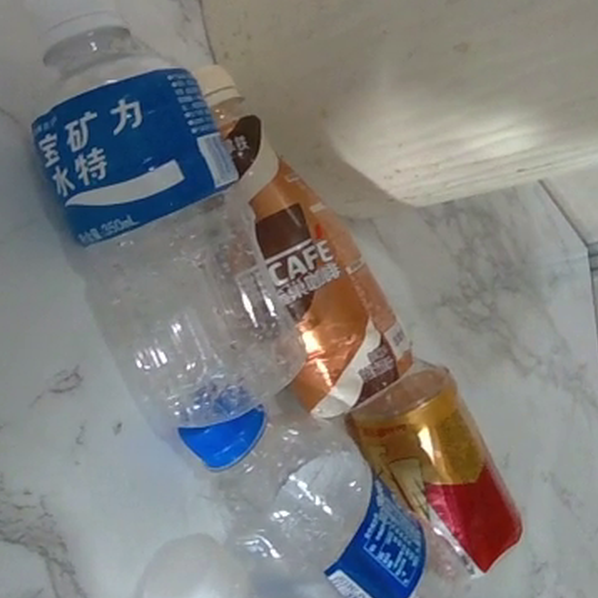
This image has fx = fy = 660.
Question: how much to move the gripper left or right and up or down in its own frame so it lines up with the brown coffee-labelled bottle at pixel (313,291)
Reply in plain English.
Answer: It's 0.001m to the right and 0.087m down in the gripper's frame.

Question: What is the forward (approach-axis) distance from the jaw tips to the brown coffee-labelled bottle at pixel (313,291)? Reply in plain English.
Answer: Around 0.156m to go.

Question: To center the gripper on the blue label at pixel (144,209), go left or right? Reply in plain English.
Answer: Left, as far as I can tell.

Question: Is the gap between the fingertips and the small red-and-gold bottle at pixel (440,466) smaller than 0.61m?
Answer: Yes

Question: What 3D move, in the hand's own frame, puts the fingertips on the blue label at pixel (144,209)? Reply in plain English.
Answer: Using the gripper's own axes, the move from the fingertips to the blue label at pixel (144,209) is 0.054m to the left, 0.028m down and 0.116m forward.

